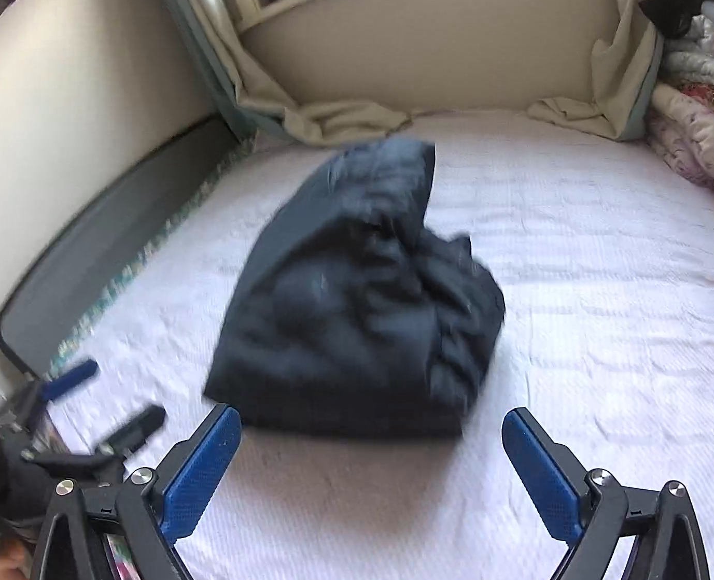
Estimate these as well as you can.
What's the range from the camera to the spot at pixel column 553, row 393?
8.7 in.
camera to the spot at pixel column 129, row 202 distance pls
28.3 in.
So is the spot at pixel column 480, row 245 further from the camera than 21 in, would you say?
No.
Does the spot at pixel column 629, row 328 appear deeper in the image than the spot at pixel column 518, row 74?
No.
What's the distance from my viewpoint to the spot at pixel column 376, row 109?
29.1 in.
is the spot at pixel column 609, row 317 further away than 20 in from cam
No.
